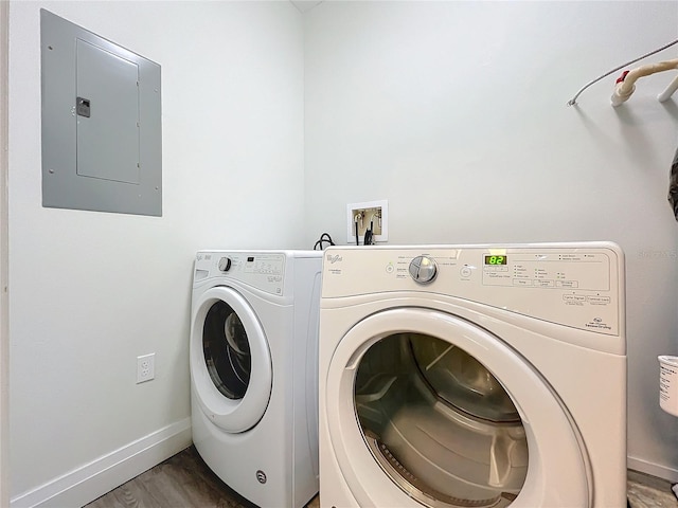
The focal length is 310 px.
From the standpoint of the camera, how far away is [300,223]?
1.95m

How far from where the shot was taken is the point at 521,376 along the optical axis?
23.1 inches

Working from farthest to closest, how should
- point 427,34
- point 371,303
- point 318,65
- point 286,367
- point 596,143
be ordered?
point 318,65
point 427,34
point 596,143
point 286,367
point 371,303

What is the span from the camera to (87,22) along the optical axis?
1.07 meters

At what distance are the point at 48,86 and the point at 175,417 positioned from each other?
128 centimetres

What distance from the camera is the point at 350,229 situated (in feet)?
5.77

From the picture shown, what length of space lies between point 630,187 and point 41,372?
206 cm

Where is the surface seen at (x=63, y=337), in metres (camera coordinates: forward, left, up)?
(1.02, 0.90, -0.27)

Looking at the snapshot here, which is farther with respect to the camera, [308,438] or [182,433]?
[182,433]

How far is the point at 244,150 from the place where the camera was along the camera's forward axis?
1.62 meters

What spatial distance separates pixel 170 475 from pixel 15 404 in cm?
57

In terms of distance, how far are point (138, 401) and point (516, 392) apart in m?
1.30

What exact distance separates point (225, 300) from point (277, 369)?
1.05 feet

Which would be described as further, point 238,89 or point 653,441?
point 238,89

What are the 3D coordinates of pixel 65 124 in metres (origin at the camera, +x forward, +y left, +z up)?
(1.02, 0.89, 0.42)

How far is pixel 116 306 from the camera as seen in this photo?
1.15 metres

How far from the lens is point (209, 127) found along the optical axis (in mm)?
1449

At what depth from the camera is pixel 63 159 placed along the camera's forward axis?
101 centimetres

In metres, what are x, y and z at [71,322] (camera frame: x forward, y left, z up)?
(1.04, 0.89, -0.23)

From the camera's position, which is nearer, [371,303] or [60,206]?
[371,303]

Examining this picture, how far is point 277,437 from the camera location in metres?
0.97

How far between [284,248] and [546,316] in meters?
1.48

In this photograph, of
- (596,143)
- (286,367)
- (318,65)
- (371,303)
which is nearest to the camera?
(371,303)
